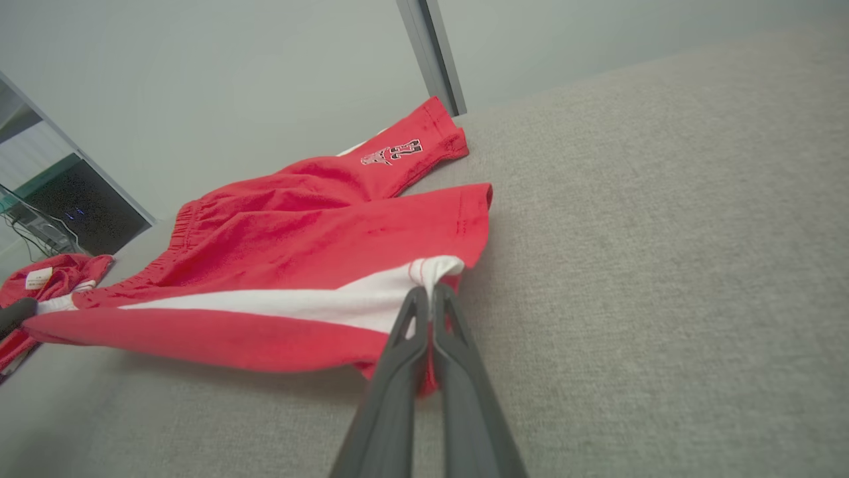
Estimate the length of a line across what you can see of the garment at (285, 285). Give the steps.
Actual size ≈ 21.7 cm
Opposite edges: (133, 350), (489, 199)
Size in the image = √((489 - 133)² + (350 - 199)²) = 387 px
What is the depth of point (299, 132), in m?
0.773
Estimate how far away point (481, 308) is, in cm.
16.2
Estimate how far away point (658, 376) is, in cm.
11.7
